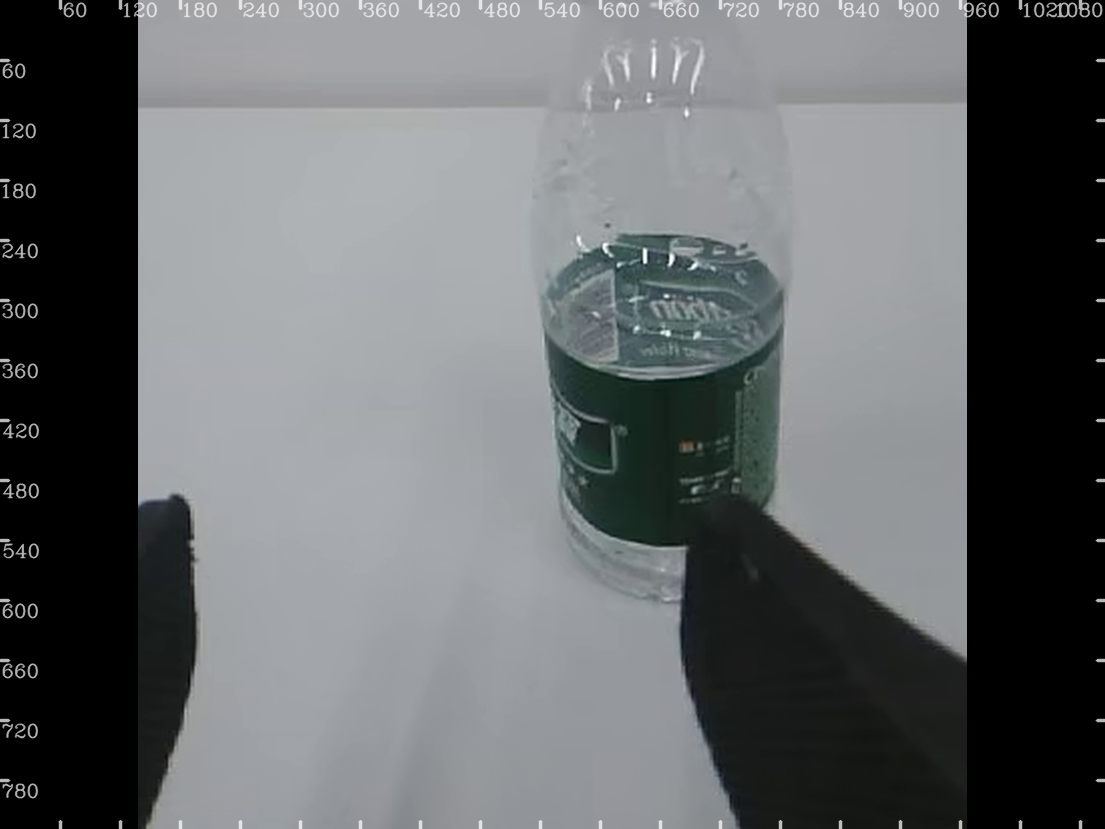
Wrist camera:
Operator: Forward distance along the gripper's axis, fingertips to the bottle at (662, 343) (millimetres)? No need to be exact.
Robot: 94 mm.
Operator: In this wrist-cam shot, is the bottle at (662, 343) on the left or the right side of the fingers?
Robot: Right.
